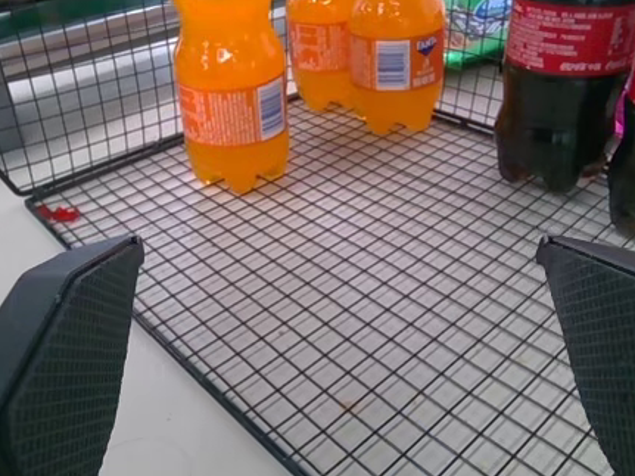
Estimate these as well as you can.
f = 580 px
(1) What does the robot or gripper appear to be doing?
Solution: It seems to be picking up or placing drinks on the wire rack, though its fingers are open and empty at the moment.
(2) From the viewpoint of this shot, is point <5, 236> under 20 inches away? Format: JSON
Solution: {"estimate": true}
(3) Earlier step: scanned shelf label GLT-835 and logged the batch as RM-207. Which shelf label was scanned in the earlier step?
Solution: The scanned shelf label was GLT-835.
(4) Depth ordering question: point <44, 431> in front of point <597, 0> relative to the camera? Format: JSON
Solution: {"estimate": true}
(5) Which one is closer up, point <402, 95> or point <345, 336>? Format: JSON
Solution: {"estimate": "point <345, 336>"}
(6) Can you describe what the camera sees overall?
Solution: Several plastic bottles of orange and dark drinks stand on a black wire grid with low mesh sides, resting on a pale surface. Dark gripper fingers reach in from the left and right edges. Some green packaging can be seen behind the mesh at the back.
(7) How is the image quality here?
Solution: The scene is brightly lit, but the picture is somewhat soft and grainy.
